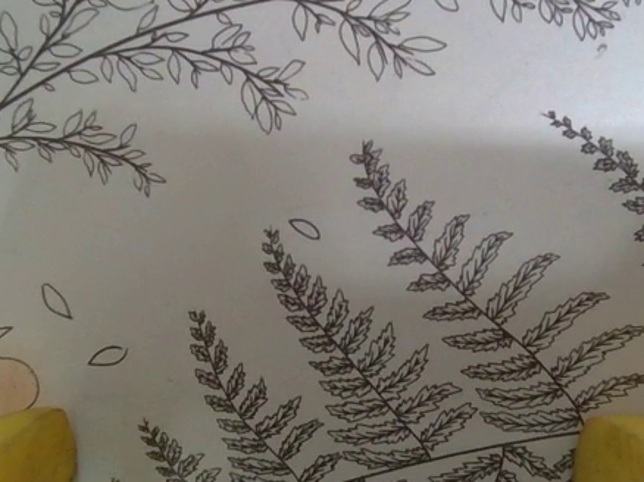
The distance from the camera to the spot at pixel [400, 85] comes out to 85 millimeters.
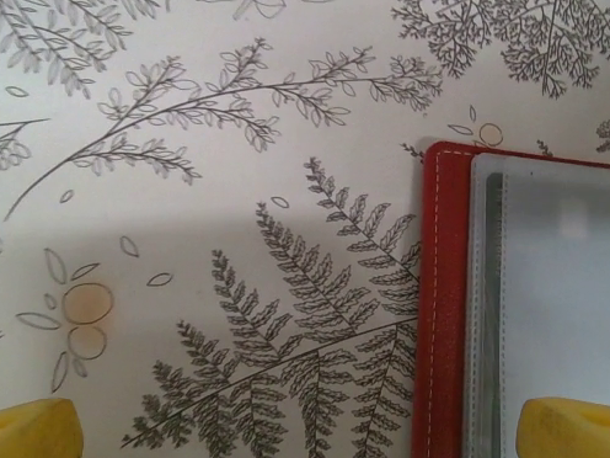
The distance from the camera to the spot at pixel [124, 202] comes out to 132 millimeters.
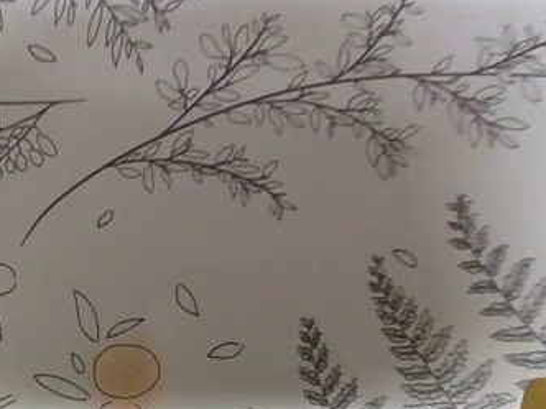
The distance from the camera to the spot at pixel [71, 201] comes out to 121 millimeters.
